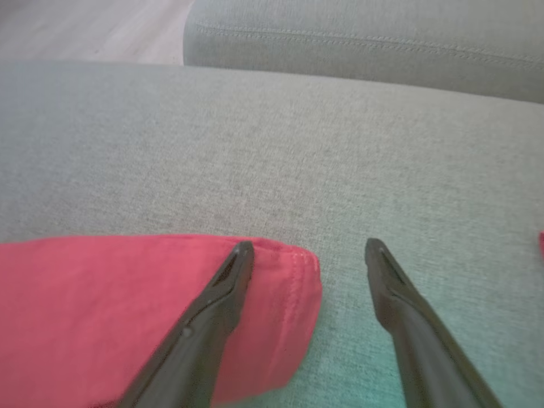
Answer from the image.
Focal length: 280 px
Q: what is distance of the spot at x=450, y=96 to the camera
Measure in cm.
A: approximately 21 centimeters
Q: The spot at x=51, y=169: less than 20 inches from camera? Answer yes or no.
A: yes
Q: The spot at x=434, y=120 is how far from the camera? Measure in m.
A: approximately 0.19 meters
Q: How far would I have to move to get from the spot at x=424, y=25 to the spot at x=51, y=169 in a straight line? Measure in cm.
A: approximately 37 centimeters
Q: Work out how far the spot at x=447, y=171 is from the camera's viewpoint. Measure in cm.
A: approximately 16 centimeters
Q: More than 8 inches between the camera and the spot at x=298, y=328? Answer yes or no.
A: no
